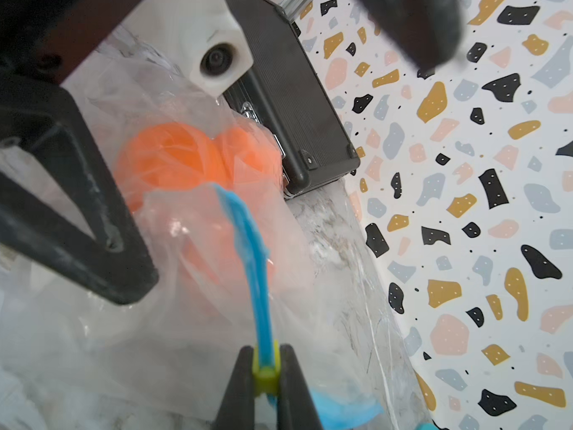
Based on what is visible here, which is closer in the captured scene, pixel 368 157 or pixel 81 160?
pixel 81 160

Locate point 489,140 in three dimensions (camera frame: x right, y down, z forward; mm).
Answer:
(307, -108, 448)

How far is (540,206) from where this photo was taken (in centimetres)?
41.6

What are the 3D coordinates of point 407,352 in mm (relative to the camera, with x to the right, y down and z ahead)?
(206, 218, 514)

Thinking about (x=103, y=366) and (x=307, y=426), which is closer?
(x=307, y=426)

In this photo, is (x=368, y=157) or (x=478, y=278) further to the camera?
(x=368, y=157)

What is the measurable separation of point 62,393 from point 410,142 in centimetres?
54.2

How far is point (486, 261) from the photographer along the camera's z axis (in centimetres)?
45.3

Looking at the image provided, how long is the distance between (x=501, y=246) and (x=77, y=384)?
20.48 inches

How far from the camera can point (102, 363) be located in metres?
0.17

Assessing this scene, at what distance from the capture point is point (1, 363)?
0.14m

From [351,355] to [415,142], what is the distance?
0.35 metres

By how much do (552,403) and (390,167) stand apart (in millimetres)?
373

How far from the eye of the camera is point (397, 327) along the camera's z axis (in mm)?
486

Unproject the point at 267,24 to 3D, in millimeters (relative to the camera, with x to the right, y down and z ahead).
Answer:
(-29, -259, 397)

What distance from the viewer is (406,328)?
518mm

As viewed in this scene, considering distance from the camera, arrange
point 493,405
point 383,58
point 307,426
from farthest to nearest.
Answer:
1. point 383,58
2. point 493,405
3. point 307,426

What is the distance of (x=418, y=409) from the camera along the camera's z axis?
17.00 inches

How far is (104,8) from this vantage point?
3.07 inches

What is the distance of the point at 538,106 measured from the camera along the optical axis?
0.41 meters

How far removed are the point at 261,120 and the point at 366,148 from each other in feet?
1.01

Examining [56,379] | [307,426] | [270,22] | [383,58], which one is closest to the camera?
[307,426]

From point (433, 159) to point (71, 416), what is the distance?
535 mm
